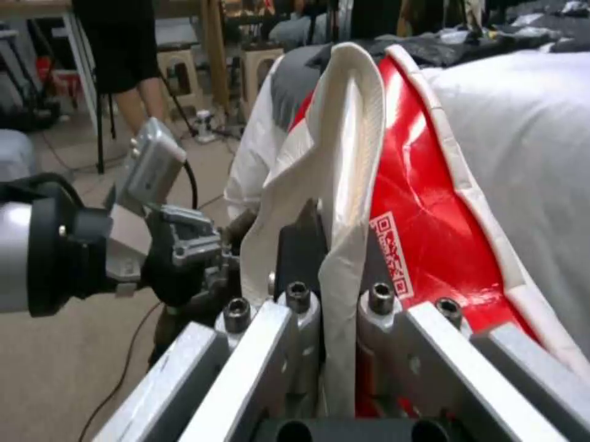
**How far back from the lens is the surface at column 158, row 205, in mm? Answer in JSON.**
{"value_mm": 285}

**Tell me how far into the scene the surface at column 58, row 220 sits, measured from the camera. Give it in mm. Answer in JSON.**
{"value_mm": 250}

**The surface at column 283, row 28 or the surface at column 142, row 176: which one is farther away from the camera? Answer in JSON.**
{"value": "surface at column 283, row 28"}

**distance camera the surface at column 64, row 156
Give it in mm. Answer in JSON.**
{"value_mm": 2046}

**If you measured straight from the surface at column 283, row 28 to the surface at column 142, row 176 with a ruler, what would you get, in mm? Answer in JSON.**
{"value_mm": 2179}

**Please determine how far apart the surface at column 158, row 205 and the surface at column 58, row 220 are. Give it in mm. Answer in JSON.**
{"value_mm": 79}

